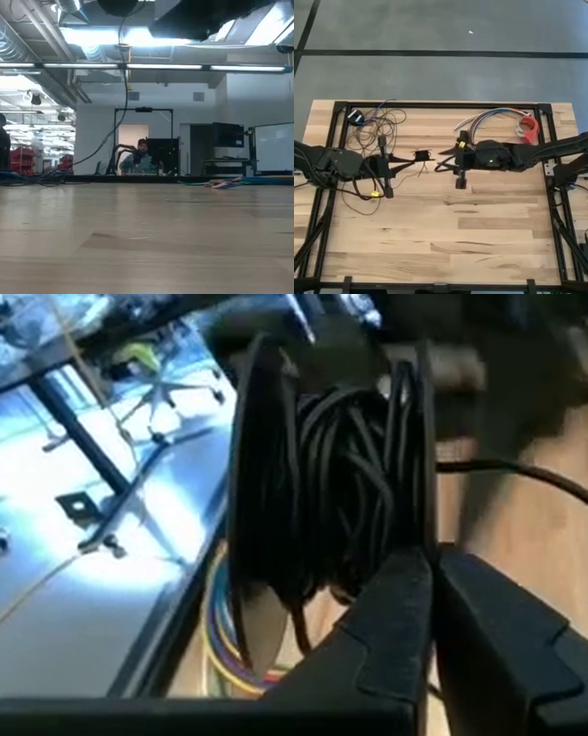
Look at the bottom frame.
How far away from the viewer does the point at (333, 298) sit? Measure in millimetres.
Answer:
2115
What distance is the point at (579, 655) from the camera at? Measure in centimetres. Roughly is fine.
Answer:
6
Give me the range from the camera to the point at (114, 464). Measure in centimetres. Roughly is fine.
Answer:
326
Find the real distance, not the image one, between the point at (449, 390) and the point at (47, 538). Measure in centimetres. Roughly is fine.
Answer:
334
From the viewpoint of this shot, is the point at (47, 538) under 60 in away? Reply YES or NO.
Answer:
NO
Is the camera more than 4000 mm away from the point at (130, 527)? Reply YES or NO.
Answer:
NO
